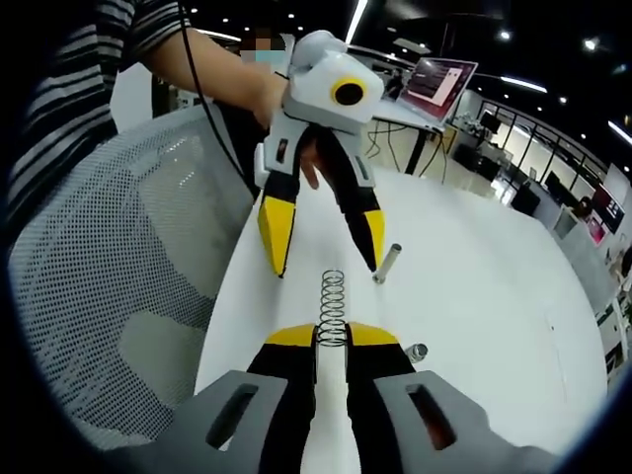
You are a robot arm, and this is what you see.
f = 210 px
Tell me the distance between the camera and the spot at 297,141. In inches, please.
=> That's 6.0 inches.
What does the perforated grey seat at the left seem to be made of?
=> Woven mesh fabric
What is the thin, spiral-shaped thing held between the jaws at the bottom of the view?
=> It is a metal coil spring.
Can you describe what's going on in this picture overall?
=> A gripper is working over a white table in a large, brightly lit office or lab. Someone in a striped top holds a second gripper across from it, and a few small parts are on the table. Desks, screens and windows can be seen in the background.
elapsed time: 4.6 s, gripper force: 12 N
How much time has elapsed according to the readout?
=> 4.6 seconds
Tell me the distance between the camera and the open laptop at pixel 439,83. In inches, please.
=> Roughly 17.6 inches.
